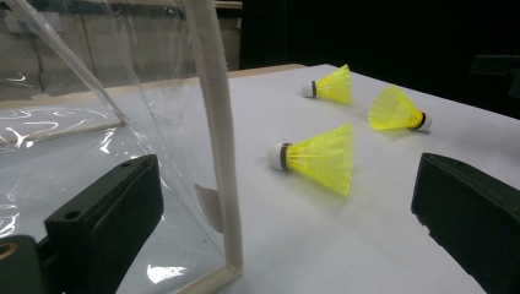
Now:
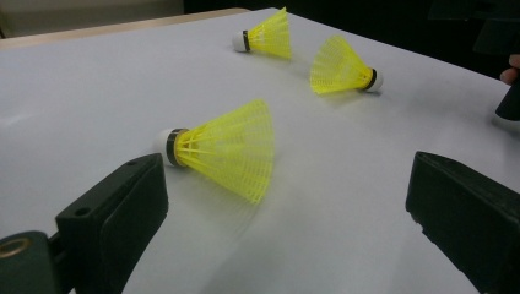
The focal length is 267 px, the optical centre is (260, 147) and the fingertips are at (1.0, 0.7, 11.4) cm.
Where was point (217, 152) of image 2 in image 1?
[317, 159]
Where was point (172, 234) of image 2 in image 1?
[288, 210]
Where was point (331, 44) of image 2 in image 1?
[387, 92]
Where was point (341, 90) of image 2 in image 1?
[395, 128]
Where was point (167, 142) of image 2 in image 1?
[281, 151]
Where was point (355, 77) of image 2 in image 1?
[407, 118]
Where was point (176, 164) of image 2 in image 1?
[285, 167]
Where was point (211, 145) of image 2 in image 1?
[312, 154]
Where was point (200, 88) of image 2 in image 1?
[283, 122]
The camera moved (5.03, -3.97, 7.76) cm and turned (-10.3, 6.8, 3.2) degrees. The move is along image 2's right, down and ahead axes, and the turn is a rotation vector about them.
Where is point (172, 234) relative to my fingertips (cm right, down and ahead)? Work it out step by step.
Match in image 1: (288, 210)
Lens distortion: small
Corrected for the turn = (288, 210) rotated by (10.3, -6.8, -3.2) degrees = (258, 160)
Disparity in x = 258 - 172 = 86 px
Pixels from centre = 258 - 260 = -2 px
Depth = (focal length × move right - pixels from centre × move ahead) / disparity = (267 × 5.03 - (-2) × 7.76) / 86 = (1343.01 - (-15.52)) / 86 = 1358.53 / 86 = 15.8 cm
Right of the camera = (x - centre x) × depth / focal length = (172 - 260) × 15.8 / 267 = -5.2 cm
Down from the camera = (y - centre y) × depth / focal length = (234 - 147) × 15.8 / 267 = 5.1 cm
Offset = (right, down, depth) - fingertips = (-5.2, 5.1, 15.8) - (1.0, 0.7, 11.4) = (-6.2, 4.4, 4.4) cm
Between the fingers? no
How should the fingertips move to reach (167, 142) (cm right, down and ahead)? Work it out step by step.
Match in image 1: (281, 151)
Lens distortion: small
Corrected for the turn = (281, 151) rotated by (10.3, -6.8, -3.2) degrees = (248, 102)
Disparity in x = 248 - 167 = 81 px
Pixels from centre = 248 - 260 = -12 px
Depth = (focal length × move right - pixels from centre × move ahead) / disparity = (267 × 5.03 - (-12) × 7.76) / 81 = (1343.01 - (-93.12)) / 81 = 1436.13 / 81 = 17.7 cm
Right of the camera = (x - centre x) × depth / focal length = (167 - 260) × 17.7 / 267 = -6.2 cm
Down from the camera = (y - centre y) × depth / focal length = (142 - 147) × 17.7 / 267 = -0.3 cm
Offset = (right, down, depth) - fingertips = (-6.2, -0.3, 17.7) - (1.0, 0.7, 11.4) = (-7.2, -1.0, 6.3) cm
Between the fingers? no
